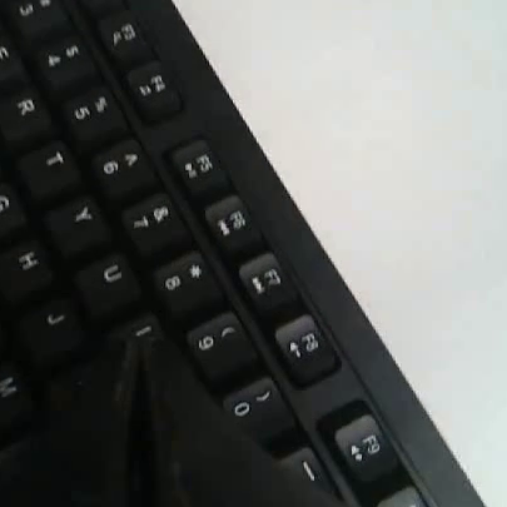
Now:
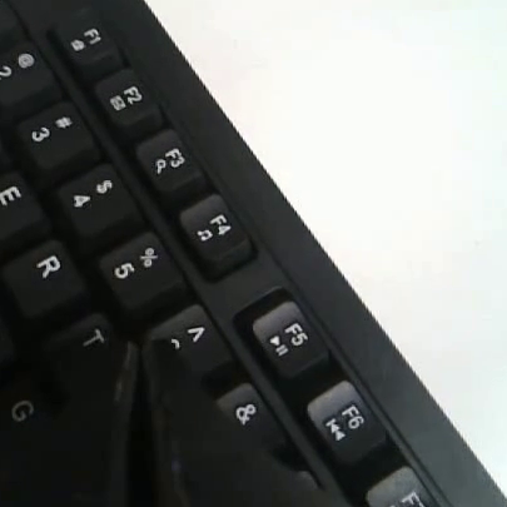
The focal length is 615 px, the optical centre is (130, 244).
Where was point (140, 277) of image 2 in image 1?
[93, 116]
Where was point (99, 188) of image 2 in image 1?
[67, 49]
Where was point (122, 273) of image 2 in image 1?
[79, 112]
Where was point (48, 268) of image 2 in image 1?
[25, 106]
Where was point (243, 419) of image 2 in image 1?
[158, 218]
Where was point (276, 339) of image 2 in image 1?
[188, 165]
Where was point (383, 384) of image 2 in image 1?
[265, 201]
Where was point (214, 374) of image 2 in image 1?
[141, 187]
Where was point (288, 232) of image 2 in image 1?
[210, 90]
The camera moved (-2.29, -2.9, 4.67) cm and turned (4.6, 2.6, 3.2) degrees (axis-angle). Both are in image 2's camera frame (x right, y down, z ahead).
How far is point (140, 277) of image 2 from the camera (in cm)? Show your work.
Same point in image 1: (93, 116)
Lens distortion: small
Corrected for the turn = (93, 116) rotated by (-4.6, -2.6, -3.2) degrees = (60, 169)
Shift in y = 169 - 277 = -108 px
Pixels from centre = 169 - 244 = -75 px
Depth = (focal length · move down - pixels from centre · move ahead) / shift = (615 · (-2.9) - (-75) · 4.67) / (-108) = (-1783.5 - (-350.25)) / (-108) = -1433.25 / (-108) = 13.3 cm
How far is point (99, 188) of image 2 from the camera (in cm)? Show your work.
Same point in image 1: (67, 49)
Lens distortion: small
Corrected for the turn = (67, 49) rotated by (-4.6, -2.6, -3.2) degrees = (31, 106)
Shift in y = 106 - 188 = -82 px
Pixels from centre = 106 - 244 = -138 px
Depth = (focal length · move down - pixels from centre · move ahead) / shift = (615 · (-2.9) - (-138) · 4.67) / (-82) = (-1783.5 - (-644.46)) / (-82) = -1139.04 / (-82) = 13.9 cm
